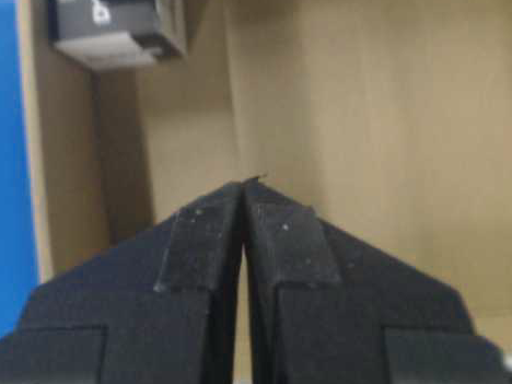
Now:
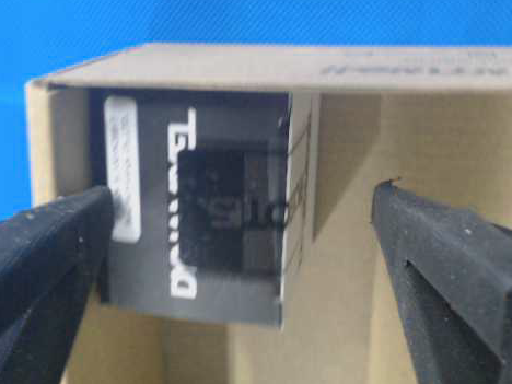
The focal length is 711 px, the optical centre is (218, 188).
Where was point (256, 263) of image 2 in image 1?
out of view
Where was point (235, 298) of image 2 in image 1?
[131, 15]
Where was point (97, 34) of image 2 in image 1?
out of view
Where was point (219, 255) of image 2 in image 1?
out of view
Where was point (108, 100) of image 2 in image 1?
out of view
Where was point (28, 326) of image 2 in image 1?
on the gripper
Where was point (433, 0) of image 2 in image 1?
out of view
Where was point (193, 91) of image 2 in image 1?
out of view
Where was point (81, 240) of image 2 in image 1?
on the gripper
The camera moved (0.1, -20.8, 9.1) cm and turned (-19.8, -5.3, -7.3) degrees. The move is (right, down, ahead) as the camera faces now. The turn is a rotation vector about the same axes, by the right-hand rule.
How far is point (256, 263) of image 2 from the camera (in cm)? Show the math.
Match in image 1: out of view, so can't triangulate
Depth ≈ 17.6 cm
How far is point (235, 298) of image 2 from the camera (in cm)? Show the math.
Match in image 1: (131, 15)
Lens distortion: small
Without the rotation = (131, 15) rotated by (19.8, 5.3, 7.3) degrees = (233, -287)
Shift in y = -287 − 298 = -585 px
Pixels from centre = -287 − 188 = -475 px
Depth = (focal length × move down − pixels from centre × move ahead) ÷ shift = (711 × (-20.8) − (-475) × 9.1) ÷ (-585) = (-14788.8 − (-4322.5)) ÷ (-585) = -10466.3 ÷ (-585) = 17.9 cm
